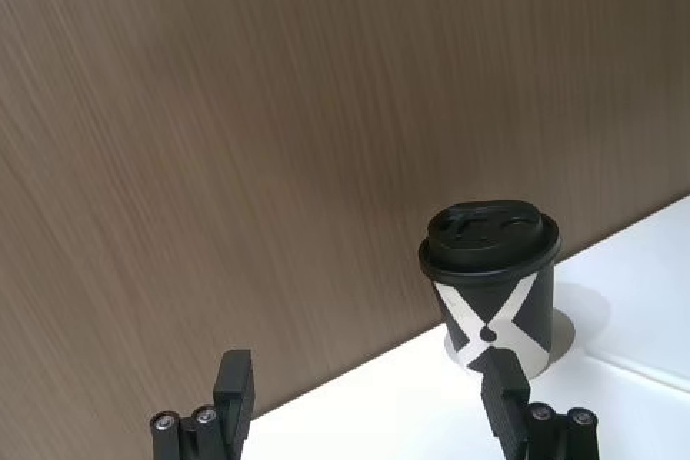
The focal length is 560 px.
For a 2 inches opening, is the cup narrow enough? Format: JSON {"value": false}
